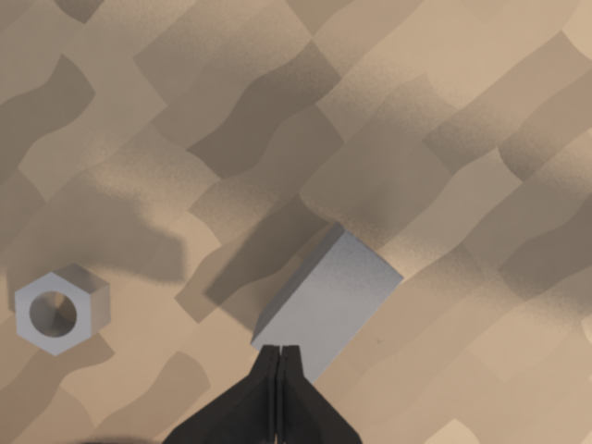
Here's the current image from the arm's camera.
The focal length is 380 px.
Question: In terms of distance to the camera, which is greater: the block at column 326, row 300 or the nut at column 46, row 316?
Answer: nut

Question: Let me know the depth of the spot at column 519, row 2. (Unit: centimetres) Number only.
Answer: 19.3

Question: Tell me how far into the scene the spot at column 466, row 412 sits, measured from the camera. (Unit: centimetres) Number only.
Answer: 21.7

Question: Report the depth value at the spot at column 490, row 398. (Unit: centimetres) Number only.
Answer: 21.6

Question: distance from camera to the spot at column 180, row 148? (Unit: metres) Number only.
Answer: 0.203

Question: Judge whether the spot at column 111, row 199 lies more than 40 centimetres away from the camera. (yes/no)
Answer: no

